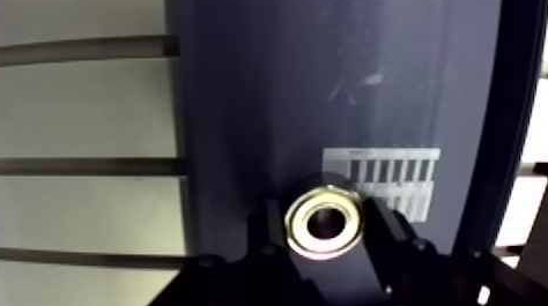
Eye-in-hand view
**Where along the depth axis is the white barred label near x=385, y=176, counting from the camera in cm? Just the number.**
17.9

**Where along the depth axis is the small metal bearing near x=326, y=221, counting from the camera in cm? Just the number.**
17.9

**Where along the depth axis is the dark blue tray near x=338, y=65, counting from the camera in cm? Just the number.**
15.8

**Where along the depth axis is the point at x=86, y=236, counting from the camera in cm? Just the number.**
18.8

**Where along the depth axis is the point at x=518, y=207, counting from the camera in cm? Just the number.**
20.1

